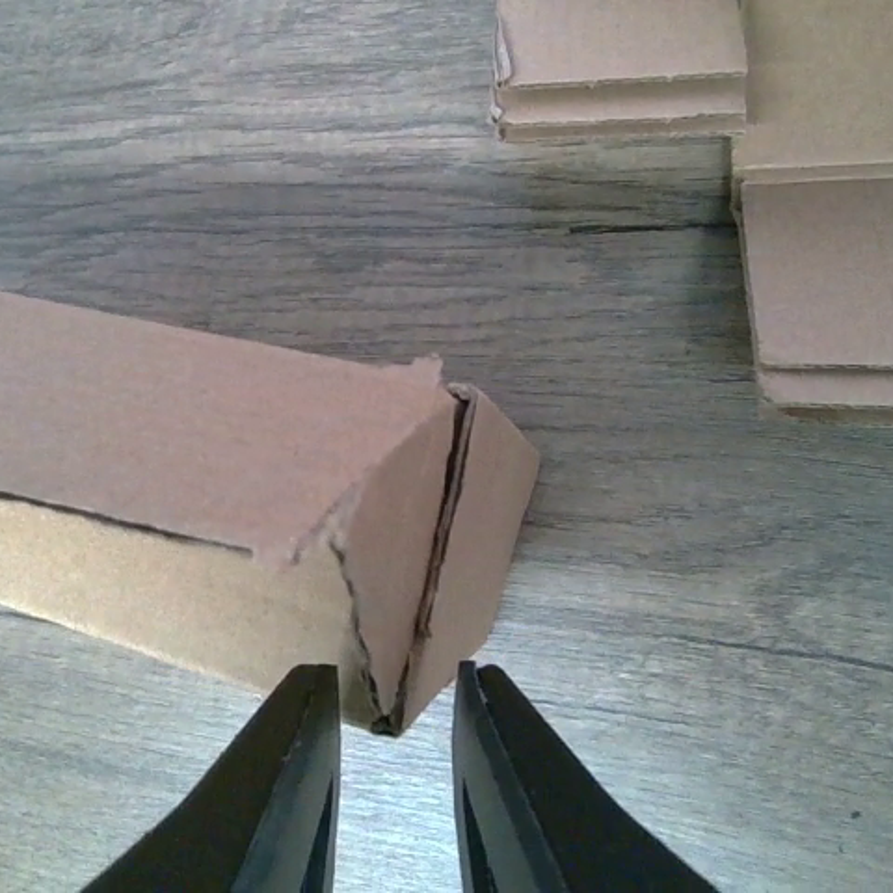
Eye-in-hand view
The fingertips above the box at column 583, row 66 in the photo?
no
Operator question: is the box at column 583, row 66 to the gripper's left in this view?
no
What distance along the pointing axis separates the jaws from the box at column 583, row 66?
11.5 cm
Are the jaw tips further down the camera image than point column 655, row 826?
no
